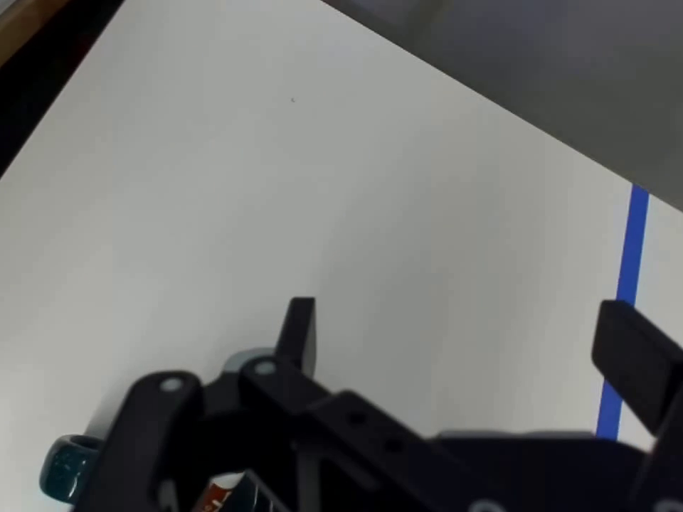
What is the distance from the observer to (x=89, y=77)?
1.259ft

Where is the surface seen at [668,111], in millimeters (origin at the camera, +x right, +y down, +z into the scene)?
(748, -332, 1179)

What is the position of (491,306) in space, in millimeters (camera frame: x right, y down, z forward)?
(131, 44, 449)

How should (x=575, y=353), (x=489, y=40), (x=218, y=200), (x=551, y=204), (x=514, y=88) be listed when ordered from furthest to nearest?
(x=514, y=88) → (x=489, y=40) → (x=551, y=204) → (x=575, y=353) → (x=218, y=200)

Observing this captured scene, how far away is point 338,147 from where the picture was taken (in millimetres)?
436

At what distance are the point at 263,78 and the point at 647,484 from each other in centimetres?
41.2

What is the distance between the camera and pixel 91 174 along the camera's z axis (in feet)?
1.205

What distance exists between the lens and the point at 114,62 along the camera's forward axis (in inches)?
15.45

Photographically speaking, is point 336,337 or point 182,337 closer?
point 182,337

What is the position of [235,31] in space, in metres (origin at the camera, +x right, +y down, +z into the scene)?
(-0.086, -0.184, 0.431)

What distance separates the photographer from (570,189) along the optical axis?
511 millimetres

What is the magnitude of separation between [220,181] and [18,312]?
158mm

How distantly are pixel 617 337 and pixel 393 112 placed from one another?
1.158ft

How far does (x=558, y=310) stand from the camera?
0.471m

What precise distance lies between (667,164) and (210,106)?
4.428 feet

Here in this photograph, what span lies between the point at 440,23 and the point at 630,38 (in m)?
0.397

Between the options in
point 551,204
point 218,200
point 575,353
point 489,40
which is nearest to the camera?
point 218,200

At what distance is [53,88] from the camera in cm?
37.9

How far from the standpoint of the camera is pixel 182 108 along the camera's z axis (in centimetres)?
40.0

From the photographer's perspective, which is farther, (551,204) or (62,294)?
(551,204)

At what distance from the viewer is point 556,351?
0.459m

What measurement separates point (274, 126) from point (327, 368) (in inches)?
7.68

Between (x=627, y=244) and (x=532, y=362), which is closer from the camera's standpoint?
(x=532, y=362)
